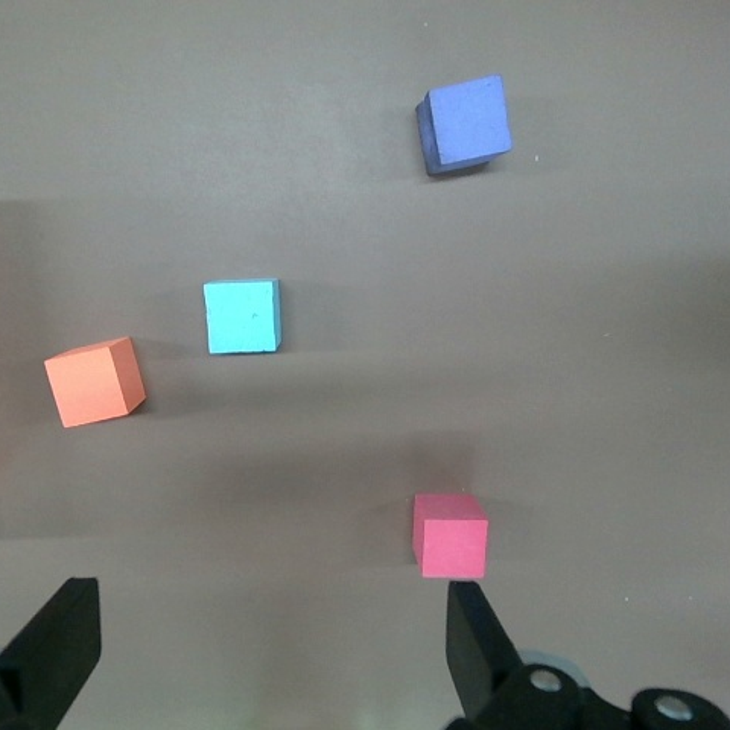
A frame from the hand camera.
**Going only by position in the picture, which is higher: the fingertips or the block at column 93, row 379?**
In the picture, the block at column 93, row 379 appears higher than the fingertips.

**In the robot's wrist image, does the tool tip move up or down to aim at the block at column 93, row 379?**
The answer is up.

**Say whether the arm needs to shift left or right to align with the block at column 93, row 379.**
Hmm, left.

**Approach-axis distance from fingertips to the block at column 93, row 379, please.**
About 13.7 inches.

